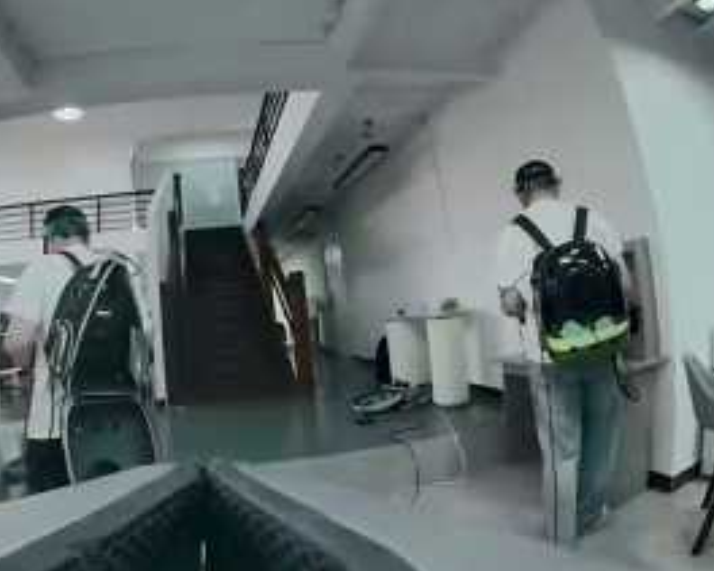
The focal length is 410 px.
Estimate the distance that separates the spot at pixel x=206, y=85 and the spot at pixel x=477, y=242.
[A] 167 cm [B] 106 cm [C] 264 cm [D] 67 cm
C
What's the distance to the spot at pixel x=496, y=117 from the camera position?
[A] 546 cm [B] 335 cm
B
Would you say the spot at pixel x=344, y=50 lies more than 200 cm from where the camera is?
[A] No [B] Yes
B
